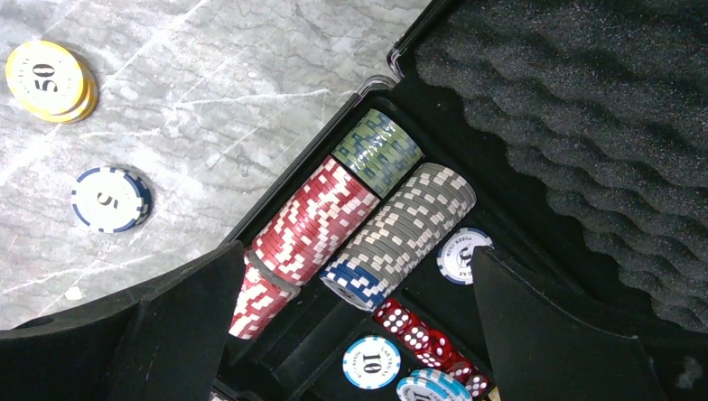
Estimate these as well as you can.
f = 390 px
which is nearer, pixel (x=87, y=314) or pixel (x=238, y=125)
Pixel (x=87, y=314)
Quick one: depth of pixel (x=374, y=293)?
22.5 cm
I'd like the distance from the camera to pixel (x=638, y=320).
7.7 cm
whats closer to the camera pixel (x=184, y=348) or pixel (x=28, y=32)
Pixel (x=184, y=348)
